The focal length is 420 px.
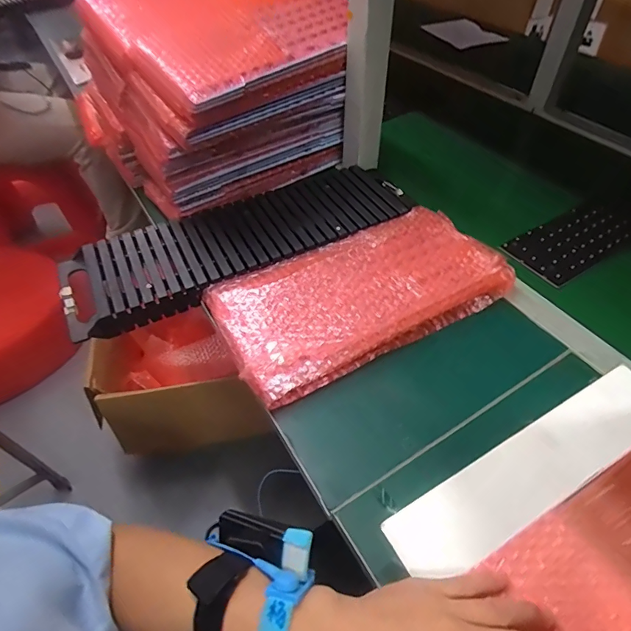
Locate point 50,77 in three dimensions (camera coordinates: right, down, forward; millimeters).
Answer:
(-1088, -976, 1720)

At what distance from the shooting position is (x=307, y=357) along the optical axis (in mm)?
411

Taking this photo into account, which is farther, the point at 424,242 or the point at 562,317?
the point at 424,242

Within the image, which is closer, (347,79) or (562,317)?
(562,317)

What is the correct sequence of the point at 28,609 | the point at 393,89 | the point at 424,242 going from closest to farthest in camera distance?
the point at 28,609 < the point at 424,242 < the point at 393,89

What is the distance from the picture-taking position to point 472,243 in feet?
1.69

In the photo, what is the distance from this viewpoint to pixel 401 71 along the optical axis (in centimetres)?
100.8

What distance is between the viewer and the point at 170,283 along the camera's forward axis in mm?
500

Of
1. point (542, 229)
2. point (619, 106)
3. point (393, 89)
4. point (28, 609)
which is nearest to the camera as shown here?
point (28, 609)

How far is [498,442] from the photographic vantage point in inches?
14.72

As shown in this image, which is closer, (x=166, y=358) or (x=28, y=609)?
(x=28, y=609)

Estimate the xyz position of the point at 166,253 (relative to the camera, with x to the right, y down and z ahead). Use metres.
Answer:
(-0.185, -0.077, 0.521)

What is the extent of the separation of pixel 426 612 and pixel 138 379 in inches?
36.90

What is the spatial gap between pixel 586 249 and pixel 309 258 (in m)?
0.37

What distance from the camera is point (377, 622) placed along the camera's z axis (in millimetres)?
261

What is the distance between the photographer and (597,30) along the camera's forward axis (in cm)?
122.1

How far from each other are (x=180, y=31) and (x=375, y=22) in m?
0.23

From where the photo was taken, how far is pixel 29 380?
49.91 inches

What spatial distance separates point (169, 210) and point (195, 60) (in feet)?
0.68

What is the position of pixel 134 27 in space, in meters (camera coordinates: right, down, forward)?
(-0.223, -0.355, 0.517)

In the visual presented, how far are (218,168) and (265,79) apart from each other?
134 mm

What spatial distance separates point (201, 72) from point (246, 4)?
0.570 feet

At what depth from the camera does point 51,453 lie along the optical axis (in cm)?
125.1
